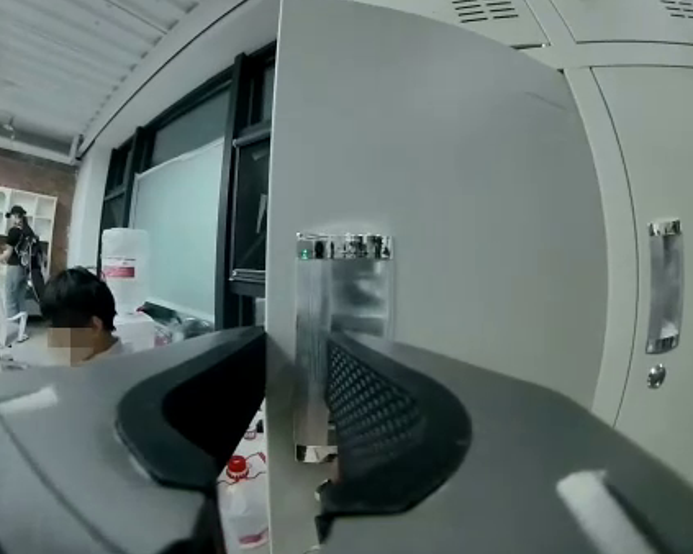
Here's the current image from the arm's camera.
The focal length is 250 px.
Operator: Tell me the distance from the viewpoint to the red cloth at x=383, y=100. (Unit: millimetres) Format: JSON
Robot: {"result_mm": null}
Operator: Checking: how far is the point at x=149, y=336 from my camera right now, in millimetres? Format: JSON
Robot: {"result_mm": 1107}
